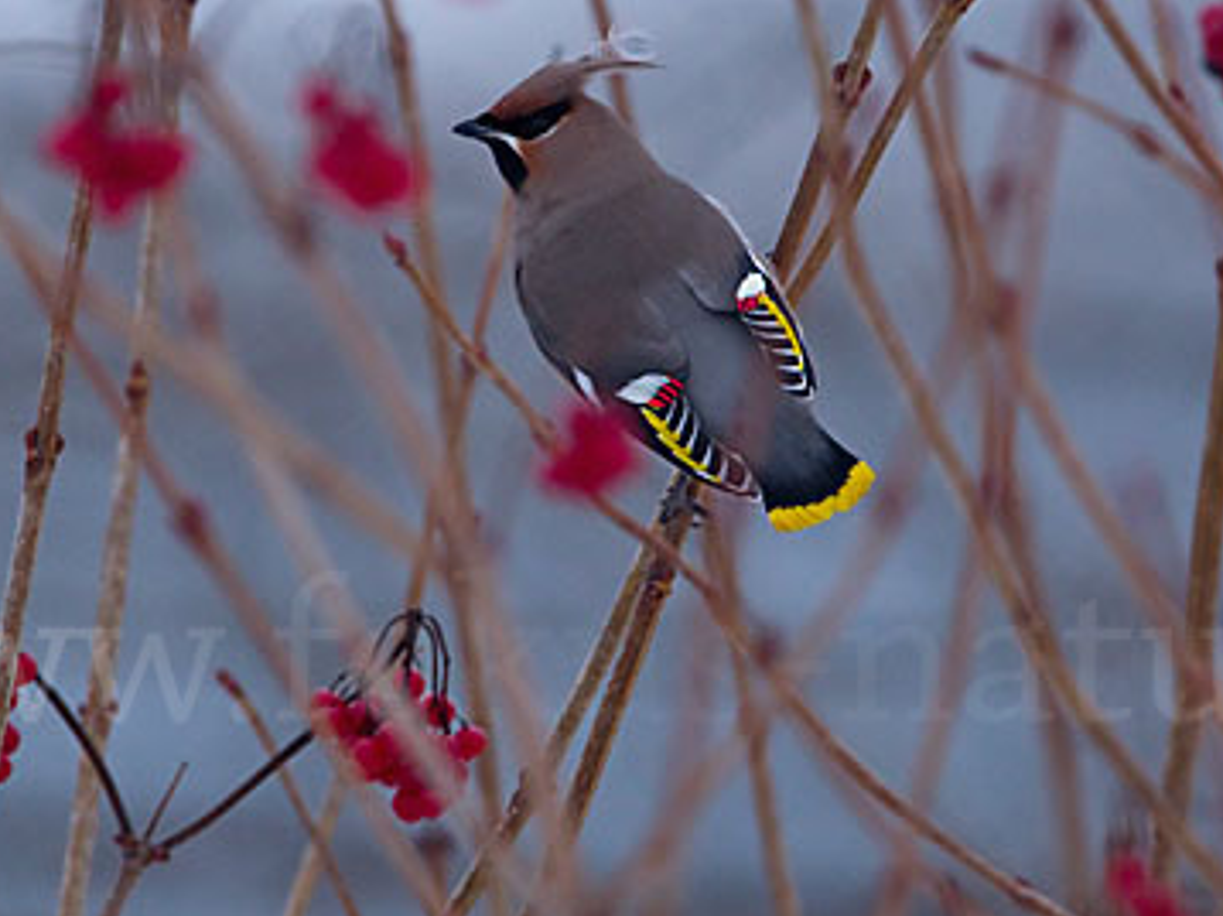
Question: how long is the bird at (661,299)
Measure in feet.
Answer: 0.6

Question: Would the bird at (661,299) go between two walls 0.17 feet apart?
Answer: No.

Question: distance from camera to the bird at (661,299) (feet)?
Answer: 4.2

